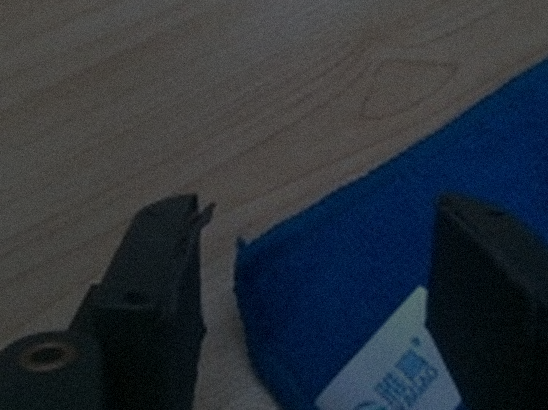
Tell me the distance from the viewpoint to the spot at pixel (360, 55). The camera is 6.9 inches from the spot at pixel (360, 55).
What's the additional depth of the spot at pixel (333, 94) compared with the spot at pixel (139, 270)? Roughly 3.6 inches.
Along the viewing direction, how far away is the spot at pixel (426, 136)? Its depth is about 6.5 inches.
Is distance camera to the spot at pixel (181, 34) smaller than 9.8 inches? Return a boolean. True
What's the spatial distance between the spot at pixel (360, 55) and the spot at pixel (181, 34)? 1.9 inches or so.
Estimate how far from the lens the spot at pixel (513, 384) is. Close to 3.0 inches.
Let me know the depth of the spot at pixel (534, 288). Approximately 3.0 inches.
